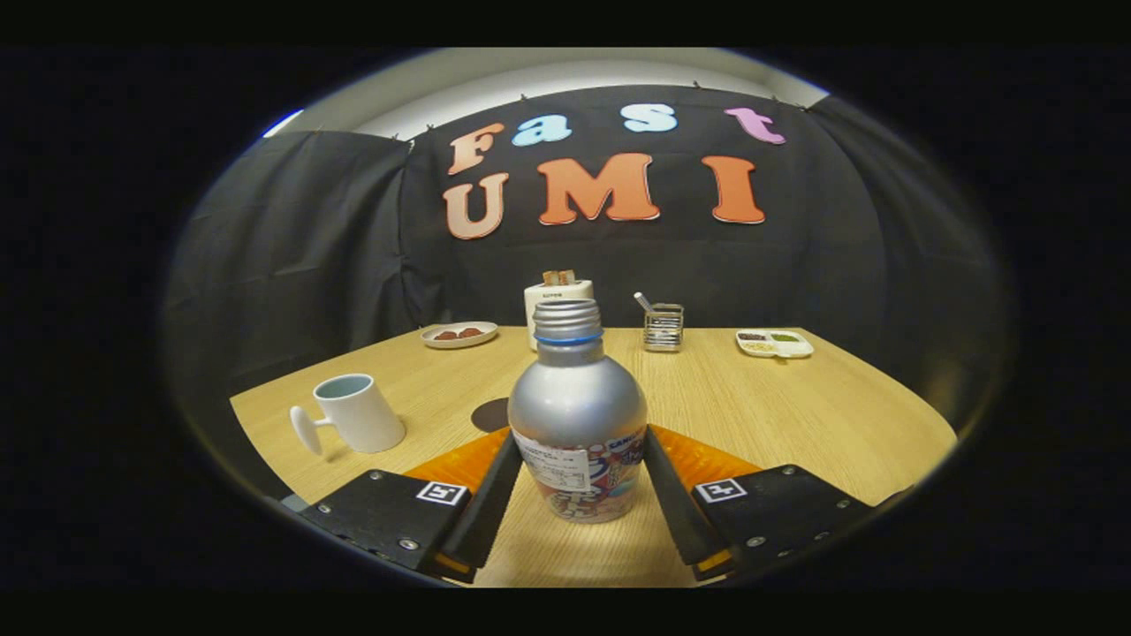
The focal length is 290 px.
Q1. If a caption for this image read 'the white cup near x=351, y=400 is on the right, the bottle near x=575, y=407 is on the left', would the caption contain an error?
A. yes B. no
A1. A

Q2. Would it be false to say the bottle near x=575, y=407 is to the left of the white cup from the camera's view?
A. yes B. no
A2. A

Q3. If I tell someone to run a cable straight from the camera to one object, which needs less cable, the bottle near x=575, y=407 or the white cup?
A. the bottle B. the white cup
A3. A

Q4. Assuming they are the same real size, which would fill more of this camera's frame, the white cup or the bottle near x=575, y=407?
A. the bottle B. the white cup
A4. A

